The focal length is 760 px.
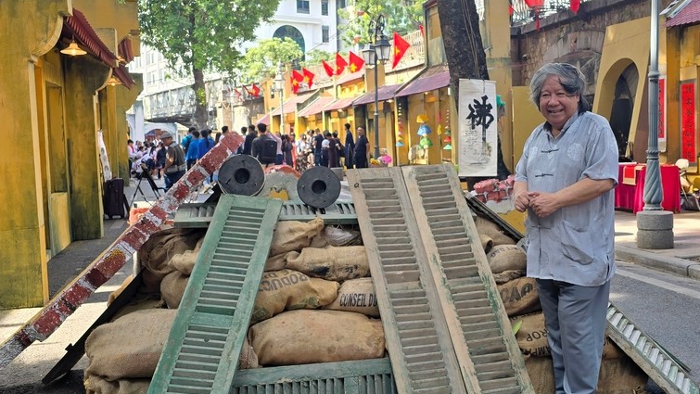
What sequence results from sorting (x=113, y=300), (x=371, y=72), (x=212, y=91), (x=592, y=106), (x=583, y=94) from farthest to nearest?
(x=212, y=91) → (x=371, y=72) → (x=592, y=106) → (x=113, y=300) → (x=583, y=94)

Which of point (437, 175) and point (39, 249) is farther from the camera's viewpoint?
point (39, 249)

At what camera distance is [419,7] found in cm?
3988

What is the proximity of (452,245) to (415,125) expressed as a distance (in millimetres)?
23962

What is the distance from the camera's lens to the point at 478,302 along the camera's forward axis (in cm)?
418

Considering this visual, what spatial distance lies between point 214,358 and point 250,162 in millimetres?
1571

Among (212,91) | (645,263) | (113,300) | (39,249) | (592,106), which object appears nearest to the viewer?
(113,300)

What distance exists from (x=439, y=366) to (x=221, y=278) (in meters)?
1.26

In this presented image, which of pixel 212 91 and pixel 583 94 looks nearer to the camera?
pixel 583 94

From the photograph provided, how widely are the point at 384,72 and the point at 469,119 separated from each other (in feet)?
61.5

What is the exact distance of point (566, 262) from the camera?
3.67 metres

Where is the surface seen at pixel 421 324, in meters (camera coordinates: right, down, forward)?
(0.39, 0.69, 4.08)

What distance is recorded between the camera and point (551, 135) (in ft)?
12.8

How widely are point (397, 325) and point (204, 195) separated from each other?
212 cm

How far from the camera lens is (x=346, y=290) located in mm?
4364

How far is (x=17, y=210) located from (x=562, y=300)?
5749 millimetres

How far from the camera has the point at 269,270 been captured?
4.41m

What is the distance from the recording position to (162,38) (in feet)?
108

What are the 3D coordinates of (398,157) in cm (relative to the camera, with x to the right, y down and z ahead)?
(195, -160, 3015)

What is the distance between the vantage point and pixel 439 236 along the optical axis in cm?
456

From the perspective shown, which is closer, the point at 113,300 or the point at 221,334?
the point at 221,334

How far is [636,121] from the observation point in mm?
15594

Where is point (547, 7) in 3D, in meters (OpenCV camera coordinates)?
(5.47, -5.25, 20.54)
